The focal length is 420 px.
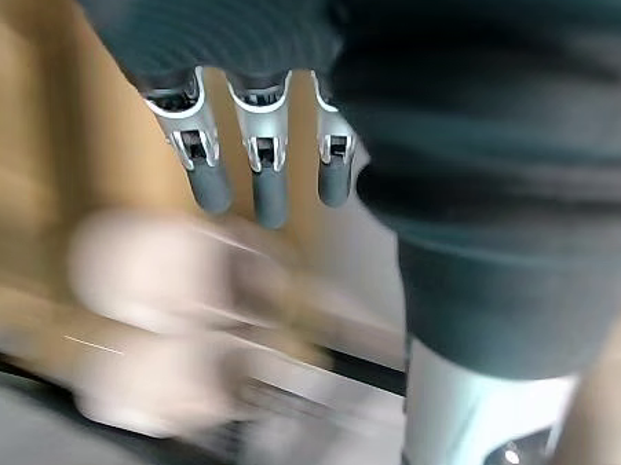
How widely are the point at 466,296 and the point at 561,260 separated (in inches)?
0.52

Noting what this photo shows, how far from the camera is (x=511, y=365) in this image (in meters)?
0.061

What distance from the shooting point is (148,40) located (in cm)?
7.0

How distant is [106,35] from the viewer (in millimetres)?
73

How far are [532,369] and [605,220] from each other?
0.077 feet

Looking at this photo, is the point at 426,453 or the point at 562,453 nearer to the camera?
the point at 426,453

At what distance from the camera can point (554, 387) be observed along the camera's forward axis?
0.061 meters

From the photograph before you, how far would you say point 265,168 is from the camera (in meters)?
0.157

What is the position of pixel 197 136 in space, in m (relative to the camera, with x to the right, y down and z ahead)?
(-0.037, -0.031, 0.140)

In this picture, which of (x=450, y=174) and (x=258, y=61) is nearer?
(x=450, y=174)

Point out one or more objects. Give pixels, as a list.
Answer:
- blurred pale slipper [148,321]

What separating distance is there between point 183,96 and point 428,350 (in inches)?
3.68

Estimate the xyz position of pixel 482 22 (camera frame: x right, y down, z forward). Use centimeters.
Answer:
(1.6, -2.0, 4.3)

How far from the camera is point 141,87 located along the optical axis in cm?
10.8

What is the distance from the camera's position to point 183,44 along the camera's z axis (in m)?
0.070

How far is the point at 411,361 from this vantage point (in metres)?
0.070

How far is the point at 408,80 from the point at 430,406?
0.050 m

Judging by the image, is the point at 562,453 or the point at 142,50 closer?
the point at 142,50
